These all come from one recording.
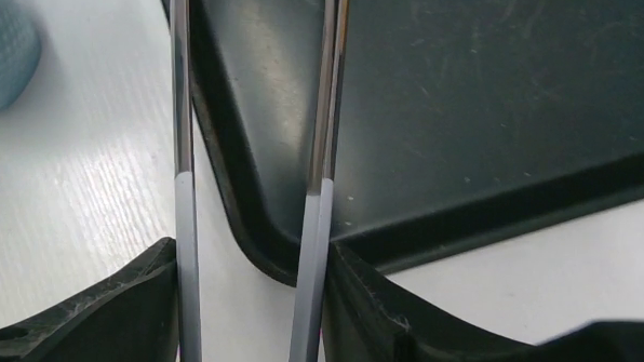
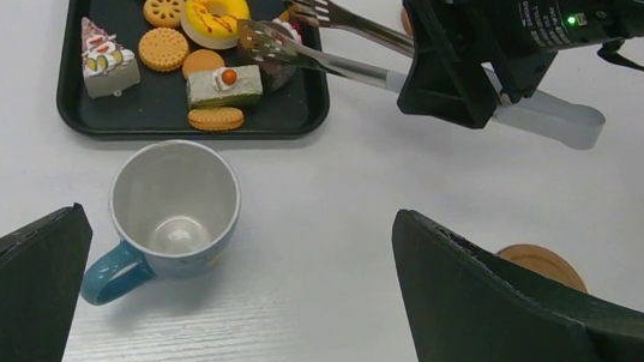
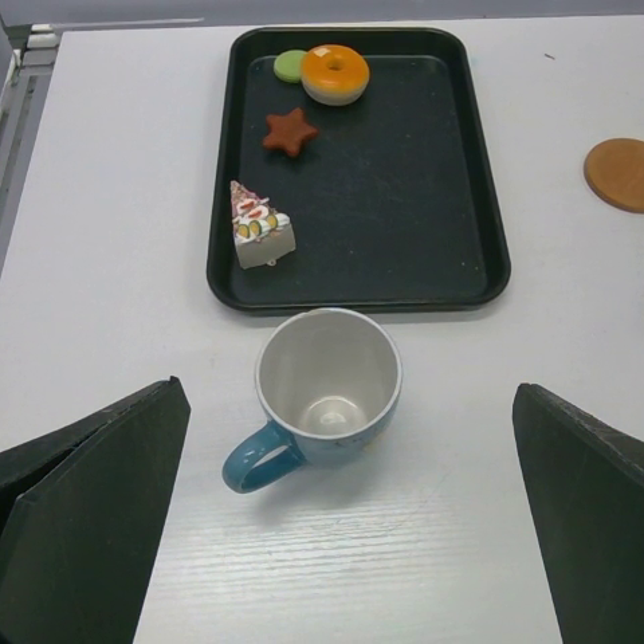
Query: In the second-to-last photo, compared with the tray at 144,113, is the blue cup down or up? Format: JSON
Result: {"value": "down"}
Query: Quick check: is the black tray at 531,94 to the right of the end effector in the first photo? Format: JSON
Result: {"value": true}
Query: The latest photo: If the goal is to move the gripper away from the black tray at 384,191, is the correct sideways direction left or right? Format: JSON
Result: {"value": "left"}
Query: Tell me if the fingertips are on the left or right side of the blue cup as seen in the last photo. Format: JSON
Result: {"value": "right"}
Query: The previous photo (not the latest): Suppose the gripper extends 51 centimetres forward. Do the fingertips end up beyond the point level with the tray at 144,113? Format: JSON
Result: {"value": true}
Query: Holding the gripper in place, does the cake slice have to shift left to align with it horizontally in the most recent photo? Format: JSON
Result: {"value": false}
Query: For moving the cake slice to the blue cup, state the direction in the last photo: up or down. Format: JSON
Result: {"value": "down"}
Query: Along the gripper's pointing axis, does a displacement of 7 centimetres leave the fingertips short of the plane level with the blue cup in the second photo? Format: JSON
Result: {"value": true}
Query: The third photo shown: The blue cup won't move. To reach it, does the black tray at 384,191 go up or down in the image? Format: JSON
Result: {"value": "down"}
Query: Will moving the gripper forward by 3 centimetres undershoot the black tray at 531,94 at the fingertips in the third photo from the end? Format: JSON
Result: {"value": true}
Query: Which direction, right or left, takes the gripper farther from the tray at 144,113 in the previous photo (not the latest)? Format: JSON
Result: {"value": "right"}
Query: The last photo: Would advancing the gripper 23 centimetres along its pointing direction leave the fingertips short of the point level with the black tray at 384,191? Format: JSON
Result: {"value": true}
